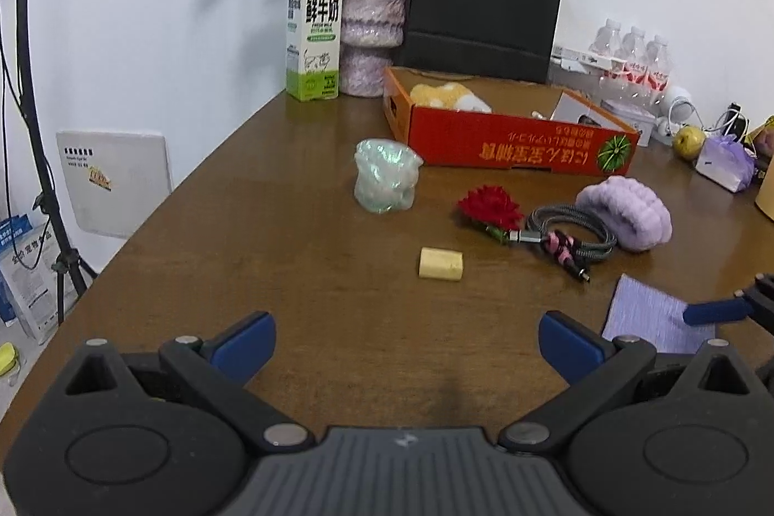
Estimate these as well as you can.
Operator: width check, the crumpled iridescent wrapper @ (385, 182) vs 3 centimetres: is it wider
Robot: yes
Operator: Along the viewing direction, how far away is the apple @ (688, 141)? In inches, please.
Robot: 25.6 inches
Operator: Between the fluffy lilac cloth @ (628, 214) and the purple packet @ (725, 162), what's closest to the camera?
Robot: the fluffy lilac cloth
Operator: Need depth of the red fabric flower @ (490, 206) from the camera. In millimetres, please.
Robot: 345 millimetres
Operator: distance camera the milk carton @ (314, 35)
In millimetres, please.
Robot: 607 millimetres
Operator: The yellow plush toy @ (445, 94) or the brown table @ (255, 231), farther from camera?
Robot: the yellow plush toy
